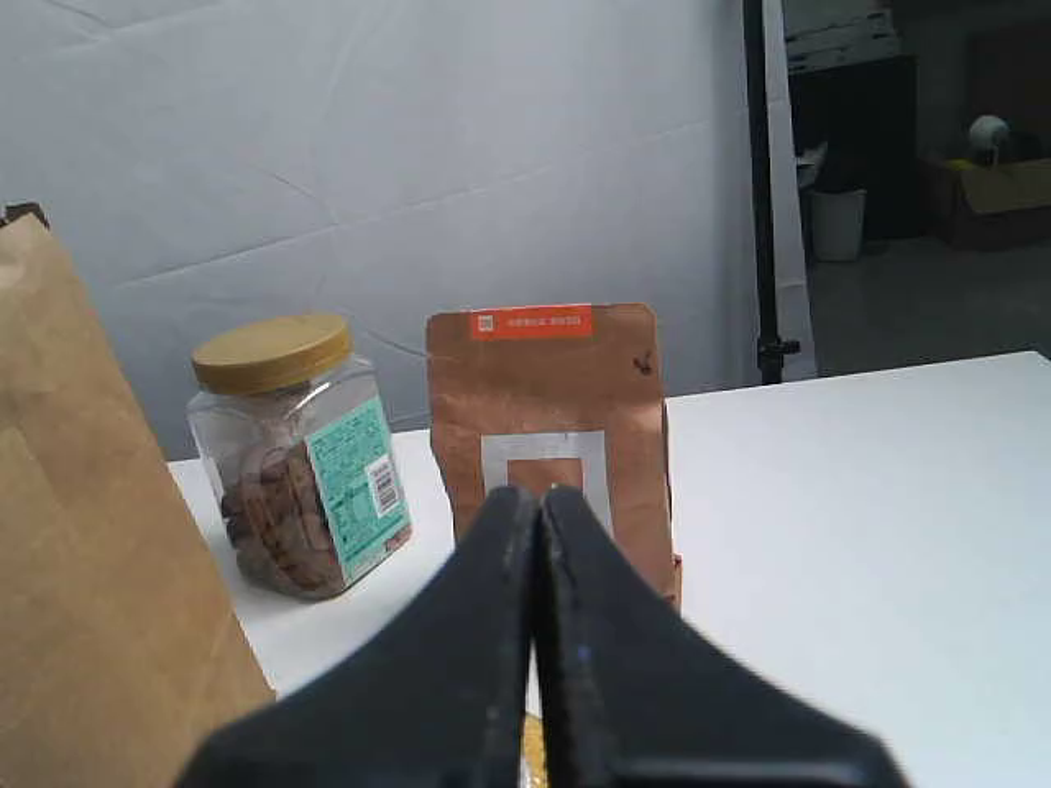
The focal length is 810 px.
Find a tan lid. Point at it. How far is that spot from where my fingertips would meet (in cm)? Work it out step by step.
Where the fingertips would meet: at (535, 587), depth ≈ 12.0 cm
Tan lid: at (273, 353), depth ≈ 48.7 cm
Forward = object depth - fingertip depth = 48.7 - 12.0 = 36.7 cm
Right of the fingertips ≈ -15.2 cm
Down from the fingertips ≈ -3.8 cm
Straight-line distance = √(forward² + right² + down²) = √(36.7² + (-15.2)² + (-3.8)²) = 39.9 cm
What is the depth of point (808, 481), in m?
0.57
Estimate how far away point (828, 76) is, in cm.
351.5
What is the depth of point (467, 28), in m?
0.88
